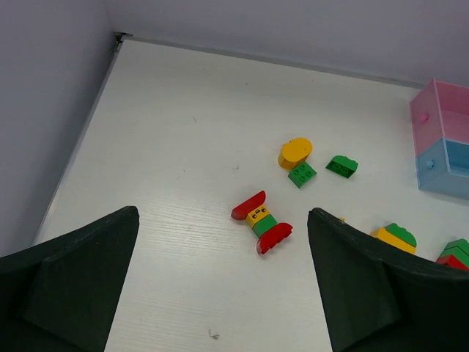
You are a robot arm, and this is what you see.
Should I advise someone starting from the green lego at [344, 166] to search to the left in the image for the green brick at [267, 223]?
Answer: yes
If the green lego at [344, 166] is to end up where the green brick at [267, 223] is now, must it go left or right in the camera view?
Answer: left
If a waterline drawn on the image rose steadily from its bottom edge, which of the green lego at [344, 166] or the green brick at [267, 223] would it reach first?
Answer: the green brick
